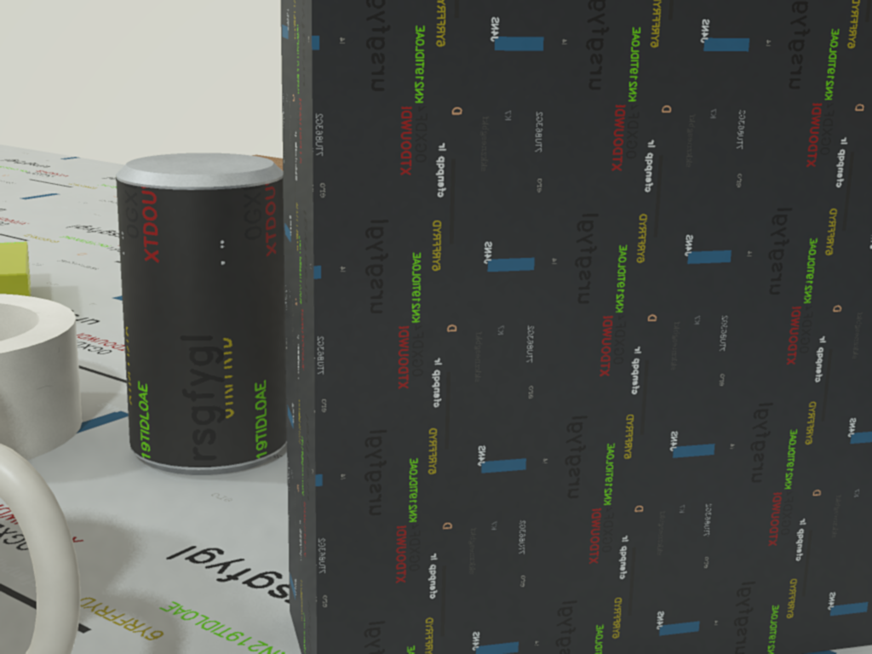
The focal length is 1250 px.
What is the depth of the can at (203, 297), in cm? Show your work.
True size ≈ 13.1 cm
Endpoints: (198, 152), (211, 474)
Apparent size = sqrt((211 - 198)^2 + (474 - 152)^2) = 322 px
Depth = focal length * true size / apparent size = 1250 * 13.1 / 322 = 50.9 cm
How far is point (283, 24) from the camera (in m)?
0.345
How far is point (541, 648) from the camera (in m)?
0.358
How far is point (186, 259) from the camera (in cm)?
47.7
